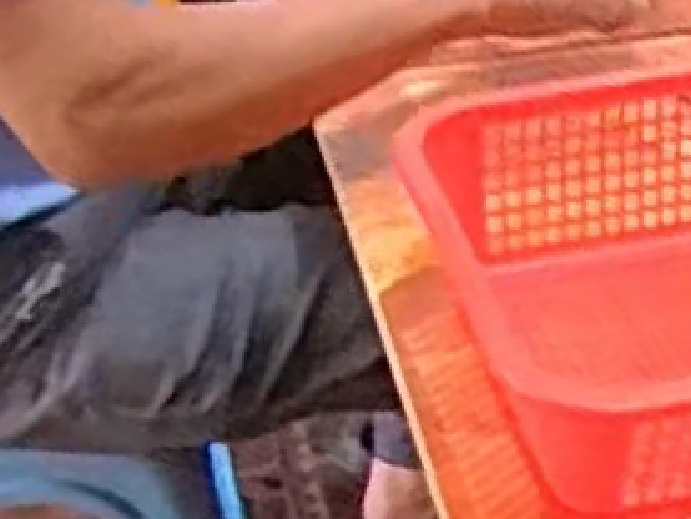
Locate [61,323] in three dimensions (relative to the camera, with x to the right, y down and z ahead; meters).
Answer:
(-0.175, 0.040, 1.034)

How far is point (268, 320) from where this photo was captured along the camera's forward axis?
101.8cm

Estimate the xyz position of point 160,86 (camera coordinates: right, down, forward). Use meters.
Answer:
(-0.094, -0.088, 0.866)

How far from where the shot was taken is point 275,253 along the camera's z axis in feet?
3.457

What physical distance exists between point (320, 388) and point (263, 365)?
3.8 centimetres

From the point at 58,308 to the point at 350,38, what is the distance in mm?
256

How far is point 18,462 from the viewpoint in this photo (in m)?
1.176

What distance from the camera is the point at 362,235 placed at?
0.907m

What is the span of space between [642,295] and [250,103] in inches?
9.56

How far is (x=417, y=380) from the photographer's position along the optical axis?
0.794 metres

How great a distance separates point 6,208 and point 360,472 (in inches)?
27.48

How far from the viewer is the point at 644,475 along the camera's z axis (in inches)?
26.90

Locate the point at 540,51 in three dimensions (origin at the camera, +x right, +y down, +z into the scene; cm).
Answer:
(11.7, -12.5, 100.8)

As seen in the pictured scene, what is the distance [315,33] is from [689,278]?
24.4 cm

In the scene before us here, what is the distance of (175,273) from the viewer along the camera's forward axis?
105.3cm

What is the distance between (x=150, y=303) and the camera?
1051 millimetres

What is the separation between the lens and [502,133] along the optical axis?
2.731 ft
